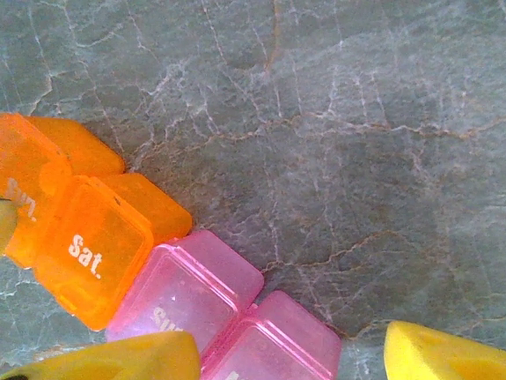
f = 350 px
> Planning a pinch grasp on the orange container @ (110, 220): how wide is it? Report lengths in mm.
That'd be about 28 mm.
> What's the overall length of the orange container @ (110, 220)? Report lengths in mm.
Somewhere around 42 mm.
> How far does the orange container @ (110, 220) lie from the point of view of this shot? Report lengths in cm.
Looks like 8.9 cm.
